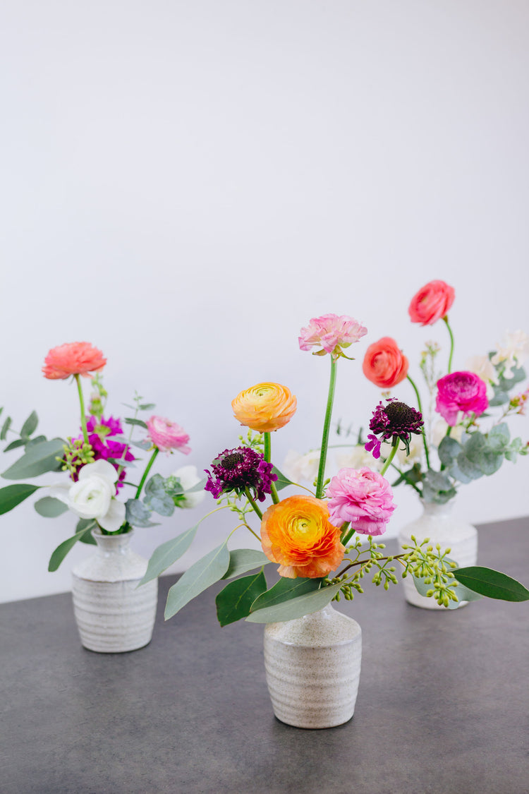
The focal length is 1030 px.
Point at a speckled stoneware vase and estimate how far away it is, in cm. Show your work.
Location: (113, 597)
Endpoints: (108, 535), (116, 653)
Size in pixels = √((116 - 108)² + (653 - 535)²) = 118 px
Actual size ≈ 11.6 cm
Distance = focal length × actual size / size in pixels = 1030 × 11.6 / 118 = 101.3 cm
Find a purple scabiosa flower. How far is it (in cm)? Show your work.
Location: (240, 473)
Endpoints: (206, 473), (276, 474)
Size in pixels = √((276 - 206)² + (474 - 473)²) = 70 px
Actual size ≈ 5.4 cm
Distance = focal length × actual size / size in pixels = 1030 × 5.4 / 70 = 79.5 cm
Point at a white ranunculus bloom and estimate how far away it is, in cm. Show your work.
Location: (94, 495)
Endpoints: (58, 483), (123, 520)
Size in pixels = √((123 - 58)² + (520 - 483)²) = 75 px
Actual size ≈ 7.2 cm
Distance = focal length × actual size / size in pixels = 1030 × 7.2 / 75 = 98.9 cm
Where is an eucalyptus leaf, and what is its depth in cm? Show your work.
Location: (295, 607)
Endpoints: (248, 622), (339, 588)
Size in pixels = √((339 - 248)² + (622 - 588)²) = 97 px
Actual size ≈ 7.6 cm
Distance = focal length × actual size / size in pixels = 1030 × 7.6 / 97 = 80.7 cm
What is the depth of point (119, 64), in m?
1.148
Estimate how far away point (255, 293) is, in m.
1.258
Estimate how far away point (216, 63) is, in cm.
120.5
